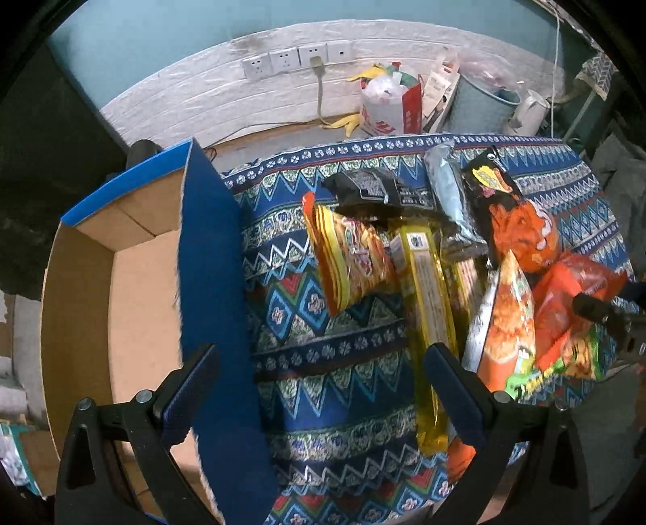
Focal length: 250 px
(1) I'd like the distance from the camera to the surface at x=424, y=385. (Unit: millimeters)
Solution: 182 millimeters
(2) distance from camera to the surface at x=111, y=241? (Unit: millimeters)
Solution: 246 millimeters
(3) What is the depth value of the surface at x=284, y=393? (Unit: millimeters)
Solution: 190 millimeters
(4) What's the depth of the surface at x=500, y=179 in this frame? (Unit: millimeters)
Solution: 217 millimeters
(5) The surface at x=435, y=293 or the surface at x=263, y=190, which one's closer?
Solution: the surface at x=435, y=293
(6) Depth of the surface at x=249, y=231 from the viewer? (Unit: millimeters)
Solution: 250 millimeters
